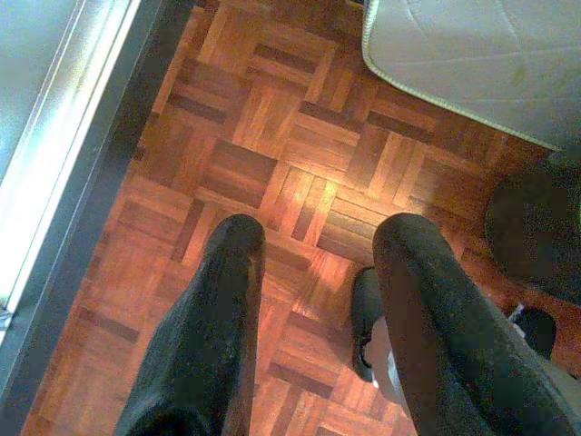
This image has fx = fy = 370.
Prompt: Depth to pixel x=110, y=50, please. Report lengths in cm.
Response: Approximately 54.5 cm

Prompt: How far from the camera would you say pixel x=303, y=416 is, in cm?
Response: Approximately 64.7 cm

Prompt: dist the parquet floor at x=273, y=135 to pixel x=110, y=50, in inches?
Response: Approximately 11.1 in

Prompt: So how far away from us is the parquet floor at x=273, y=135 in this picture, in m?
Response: Approximately 0.664 m

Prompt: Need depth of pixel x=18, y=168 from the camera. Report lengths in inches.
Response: Approximately 20.4 in

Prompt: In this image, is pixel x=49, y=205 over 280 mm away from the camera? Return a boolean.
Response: True

